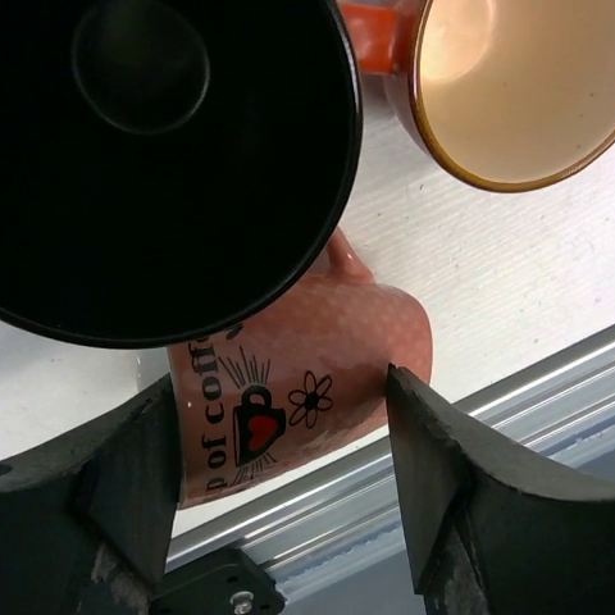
1. Which of these two is closer to the gripper's fingertips: the dark mug near x=127, y=154 or the orange mug near x=537, y=90?
the dark mug
2. If the robot picked up the pinkish-brown mug near x=306, y=359, which horizontal direction would it need to carry it to reach the dark mug near x=127, y=154?
left
3. In the wrist camera image, which vertical direction is the orange mug near x=537, y=90 from the pinkish-brown mug near x=306, y=359? Reply with down or up.
up
